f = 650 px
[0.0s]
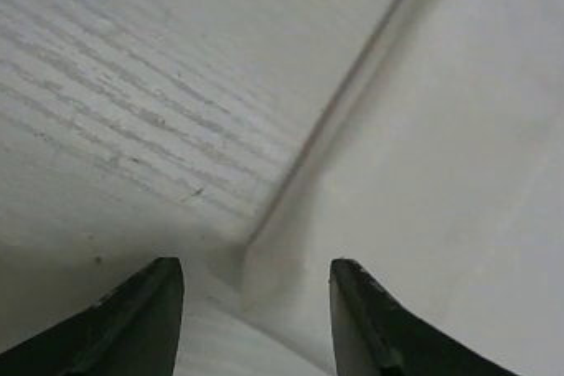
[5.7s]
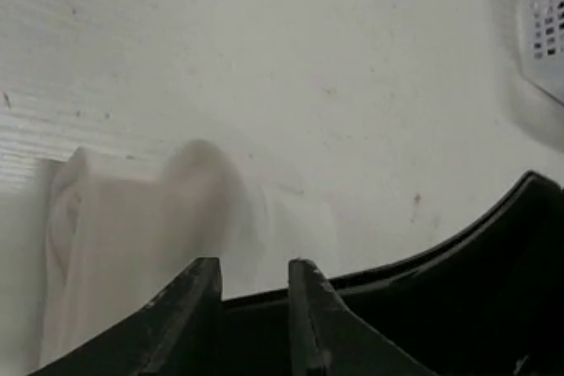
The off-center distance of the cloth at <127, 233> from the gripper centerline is 5.5 cm left.
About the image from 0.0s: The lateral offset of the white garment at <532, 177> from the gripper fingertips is 10.0 cm right.
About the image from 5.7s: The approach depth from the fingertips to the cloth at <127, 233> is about 7.7 cm.
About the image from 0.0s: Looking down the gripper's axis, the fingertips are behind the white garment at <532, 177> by 7.4 cm.
